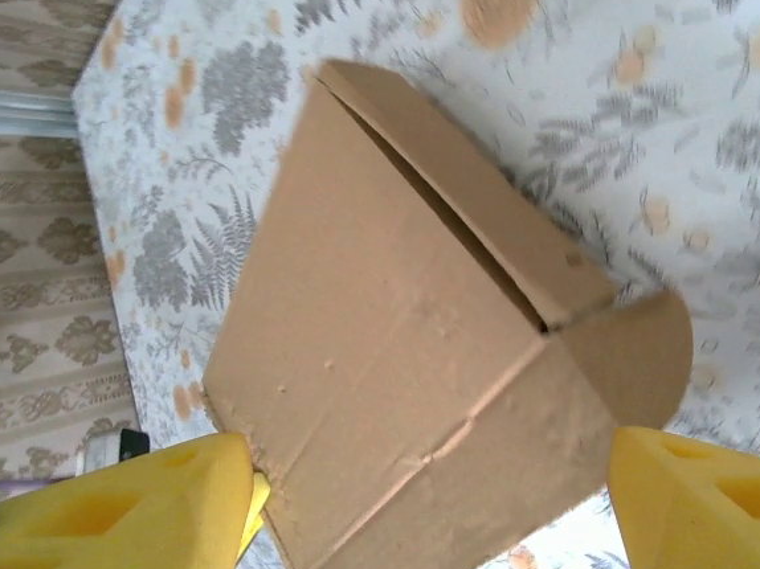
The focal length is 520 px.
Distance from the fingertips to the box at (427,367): 4.7 inches.
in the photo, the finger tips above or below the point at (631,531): Above.
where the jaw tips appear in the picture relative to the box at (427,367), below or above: Below.
